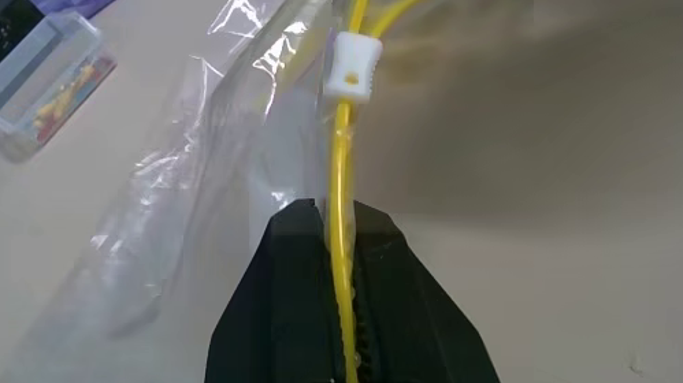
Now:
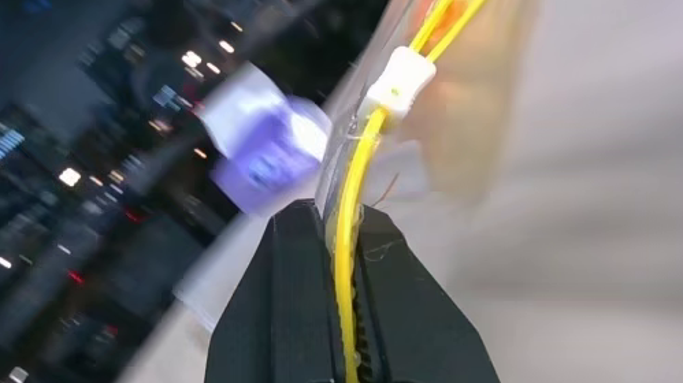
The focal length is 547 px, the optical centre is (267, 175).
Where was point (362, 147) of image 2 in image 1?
moved
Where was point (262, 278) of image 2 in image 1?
on the gripper
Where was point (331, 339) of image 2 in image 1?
on the gripper
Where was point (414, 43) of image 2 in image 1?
on the gripper
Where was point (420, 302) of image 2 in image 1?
on the gripper
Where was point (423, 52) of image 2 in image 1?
on the gripper
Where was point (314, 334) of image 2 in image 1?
on the gripper
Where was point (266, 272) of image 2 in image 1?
on the gripper
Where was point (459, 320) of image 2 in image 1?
on the gripper
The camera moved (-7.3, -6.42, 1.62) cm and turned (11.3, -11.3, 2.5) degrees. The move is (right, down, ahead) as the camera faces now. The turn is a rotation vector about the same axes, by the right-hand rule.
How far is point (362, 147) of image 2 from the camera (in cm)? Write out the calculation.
Match in image 1: it moved, so can't triangulate
Depth by eye ≈ 7.6 cm
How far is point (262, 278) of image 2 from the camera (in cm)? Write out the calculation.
Match in image 1: it moves with the camera, so can't triangulate
Depth by eye ≈ 7.4 cm
